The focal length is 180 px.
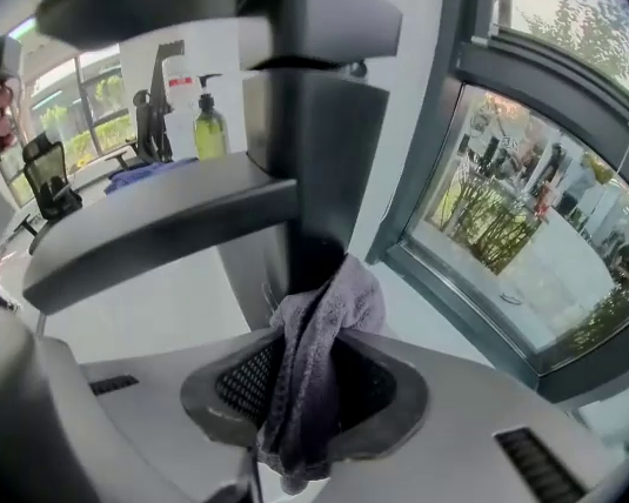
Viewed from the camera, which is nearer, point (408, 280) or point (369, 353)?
point (369, 353)

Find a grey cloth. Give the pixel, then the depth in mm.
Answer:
(325, 321), 89 mm

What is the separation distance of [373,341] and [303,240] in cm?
6.1

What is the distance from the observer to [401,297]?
1.757 ft

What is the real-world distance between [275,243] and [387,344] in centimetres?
7.1

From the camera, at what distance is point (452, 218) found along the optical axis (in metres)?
0.48

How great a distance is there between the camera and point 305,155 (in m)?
0.05

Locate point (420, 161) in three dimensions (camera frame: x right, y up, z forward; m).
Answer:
(0.261, 0.217, 0.370)

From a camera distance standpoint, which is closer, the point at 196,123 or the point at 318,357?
the point at 318,357

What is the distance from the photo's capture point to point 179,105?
975 mm

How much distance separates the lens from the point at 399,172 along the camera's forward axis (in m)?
0.37

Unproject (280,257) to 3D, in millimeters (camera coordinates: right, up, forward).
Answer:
(-16, -3, 83)

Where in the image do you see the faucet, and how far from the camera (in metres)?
[321, 162], 0.051 metres

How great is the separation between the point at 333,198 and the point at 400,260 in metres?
0.59

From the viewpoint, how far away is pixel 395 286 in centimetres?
56.2

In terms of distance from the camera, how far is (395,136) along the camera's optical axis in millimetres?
287

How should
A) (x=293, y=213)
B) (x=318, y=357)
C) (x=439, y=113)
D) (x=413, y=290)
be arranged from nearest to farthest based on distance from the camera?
(x=293, y=213), (x=318, y=357), (x=439, y=113), (x=413, y=290)

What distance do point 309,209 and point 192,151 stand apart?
1.86 metres

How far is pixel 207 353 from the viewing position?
0.07m
